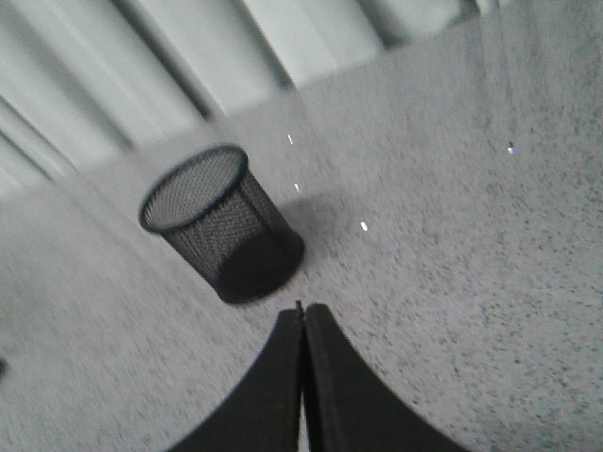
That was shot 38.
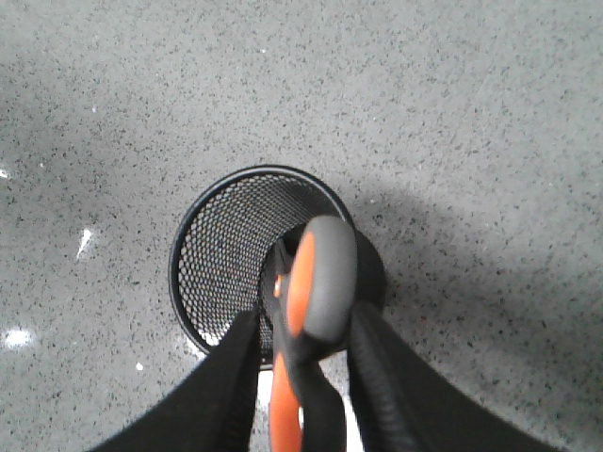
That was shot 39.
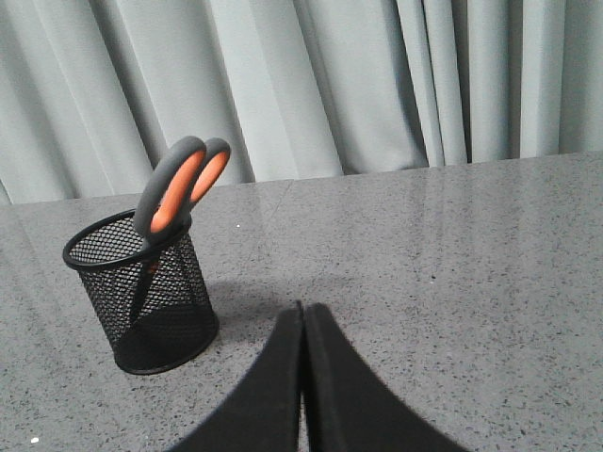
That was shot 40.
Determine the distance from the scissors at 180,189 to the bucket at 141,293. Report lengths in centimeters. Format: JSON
{"result_cm": 8.1}
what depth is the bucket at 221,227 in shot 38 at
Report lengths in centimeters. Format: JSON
{"result_cm": 30.9}
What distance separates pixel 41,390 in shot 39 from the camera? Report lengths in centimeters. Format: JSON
{"result_cm": 32.9}
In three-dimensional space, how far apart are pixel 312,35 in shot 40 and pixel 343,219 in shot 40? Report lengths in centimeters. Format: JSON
{"result_cm": 25.8}
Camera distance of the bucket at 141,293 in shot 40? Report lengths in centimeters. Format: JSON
{"result_cm": 30.9}
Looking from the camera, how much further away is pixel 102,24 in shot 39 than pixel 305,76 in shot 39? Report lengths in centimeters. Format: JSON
{"result_cm": 7.6}
